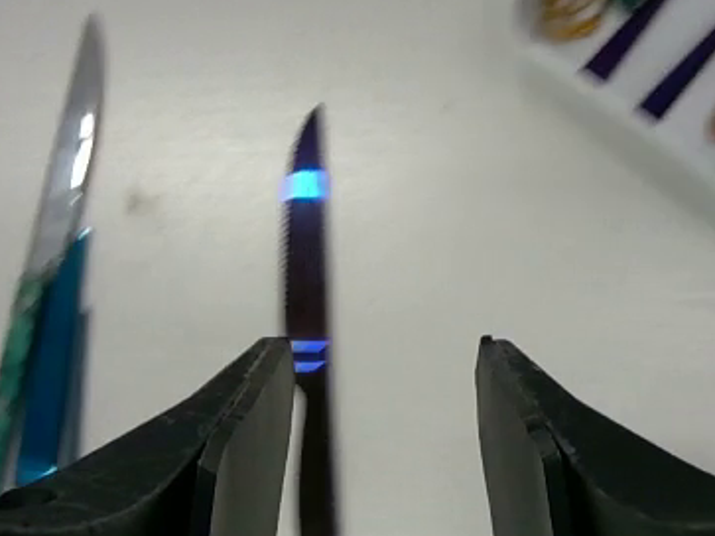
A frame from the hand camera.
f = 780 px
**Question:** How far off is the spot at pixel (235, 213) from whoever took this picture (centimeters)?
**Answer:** 33.5 cm

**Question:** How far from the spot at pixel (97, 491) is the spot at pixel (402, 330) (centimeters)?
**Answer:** 24.7 cm

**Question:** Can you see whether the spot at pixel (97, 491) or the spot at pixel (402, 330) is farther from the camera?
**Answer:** The spot at pixel (402, 330)

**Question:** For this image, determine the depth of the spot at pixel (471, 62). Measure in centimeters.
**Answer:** 32.1 cm

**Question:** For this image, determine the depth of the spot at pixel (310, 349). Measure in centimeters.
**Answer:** 32.5 cm

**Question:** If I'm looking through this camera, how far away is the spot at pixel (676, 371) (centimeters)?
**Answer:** 30.2 cm

